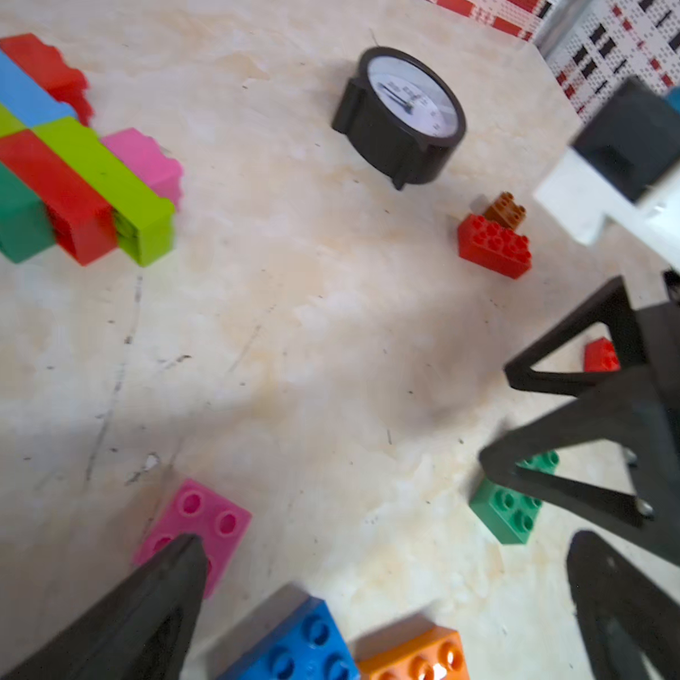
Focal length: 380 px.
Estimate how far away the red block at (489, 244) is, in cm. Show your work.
Real span: about 6.7 cm
Edge pixels: (458, 231), (531, 261)
Span in the image = sqrt((531 - 458)^2 + (261 - 231)^2) = 79 px
Depth = focal length * real span / span in the image = 380 * 6.7 / 79 = 32.2 cm
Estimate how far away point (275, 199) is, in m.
0.260
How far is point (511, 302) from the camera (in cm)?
33.2
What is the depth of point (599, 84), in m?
0.630
